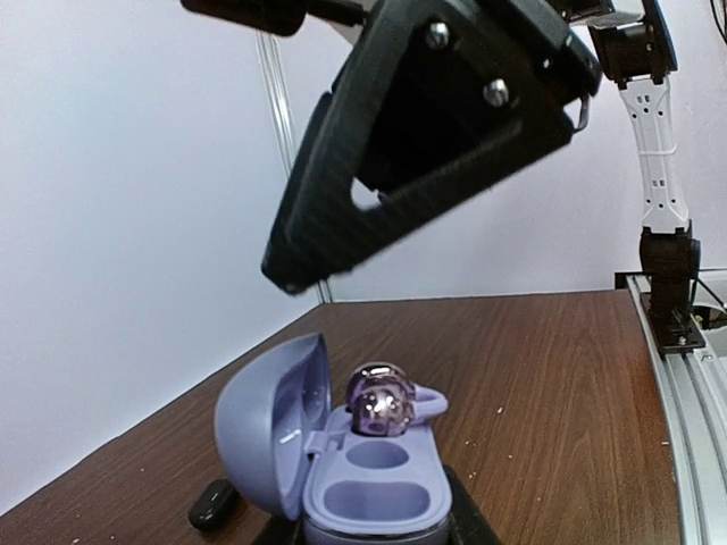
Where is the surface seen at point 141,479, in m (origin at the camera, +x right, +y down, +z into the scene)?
(-0.292, 0.246, 0.376)

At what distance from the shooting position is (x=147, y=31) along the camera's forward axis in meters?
0.57

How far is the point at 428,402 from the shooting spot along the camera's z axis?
0.297ft

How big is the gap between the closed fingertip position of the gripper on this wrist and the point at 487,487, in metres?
0.26

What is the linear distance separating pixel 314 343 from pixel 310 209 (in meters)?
0.03

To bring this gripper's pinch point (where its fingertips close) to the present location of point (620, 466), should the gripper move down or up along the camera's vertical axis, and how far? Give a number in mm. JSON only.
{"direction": "down", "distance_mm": 107}

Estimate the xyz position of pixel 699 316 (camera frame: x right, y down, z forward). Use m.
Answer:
(0.495, 0.049, 0.433)

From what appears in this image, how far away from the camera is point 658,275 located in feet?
1.39

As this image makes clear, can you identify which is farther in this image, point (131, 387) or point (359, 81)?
point (131, 387)

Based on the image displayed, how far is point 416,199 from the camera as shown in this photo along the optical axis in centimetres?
8.6

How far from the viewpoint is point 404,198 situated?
0.09 m

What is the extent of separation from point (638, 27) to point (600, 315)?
1.404 feet

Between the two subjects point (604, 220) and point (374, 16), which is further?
point (604, 220)

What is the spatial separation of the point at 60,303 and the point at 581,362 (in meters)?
0.76

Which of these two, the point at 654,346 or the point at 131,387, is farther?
the point at 131,387

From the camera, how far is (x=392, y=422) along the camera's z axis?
0.270 ft

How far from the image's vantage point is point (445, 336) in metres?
0.62

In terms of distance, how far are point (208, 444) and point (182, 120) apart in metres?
0.62

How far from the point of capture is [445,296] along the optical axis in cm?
79.3

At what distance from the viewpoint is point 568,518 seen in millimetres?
233

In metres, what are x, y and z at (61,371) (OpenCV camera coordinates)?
(-0.483, 0.136, 0.445)

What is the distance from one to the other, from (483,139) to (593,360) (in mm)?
446

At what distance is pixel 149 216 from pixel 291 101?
1.573 ft

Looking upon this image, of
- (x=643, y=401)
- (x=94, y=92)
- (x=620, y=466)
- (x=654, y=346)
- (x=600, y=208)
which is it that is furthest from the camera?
(x=600, y=208)

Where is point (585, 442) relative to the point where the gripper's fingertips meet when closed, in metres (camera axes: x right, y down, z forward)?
(0.202, 0.098, 0.212)

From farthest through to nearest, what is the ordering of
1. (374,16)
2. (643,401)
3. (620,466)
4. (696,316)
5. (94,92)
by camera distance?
(94,92)
(696,316)
(643,401)
(620,466)
(374,16)

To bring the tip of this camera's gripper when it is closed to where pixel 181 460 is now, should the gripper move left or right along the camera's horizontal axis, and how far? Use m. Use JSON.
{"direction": "left", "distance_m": 0.246}
